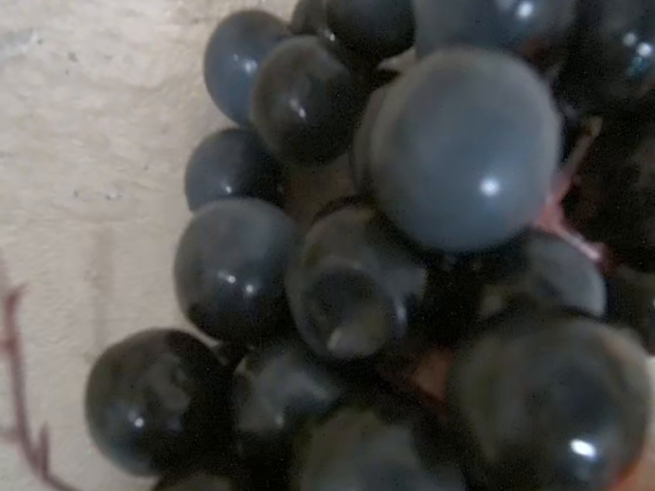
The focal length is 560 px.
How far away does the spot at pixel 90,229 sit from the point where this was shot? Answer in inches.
The spot at pixel 90,229 sits about 4.1 inches away.
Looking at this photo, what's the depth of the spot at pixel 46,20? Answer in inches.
The camera is 4.4 inches from the spot at pixel 46,20.
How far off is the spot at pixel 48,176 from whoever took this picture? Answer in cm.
It's roughly 10.5 centimetres from the lens.
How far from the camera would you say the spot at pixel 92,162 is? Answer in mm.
107 millimetres from the camera.
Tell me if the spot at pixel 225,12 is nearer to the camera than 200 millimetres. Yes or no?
Yes
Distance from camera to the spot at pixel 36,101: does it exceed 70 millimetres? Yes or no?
Yes
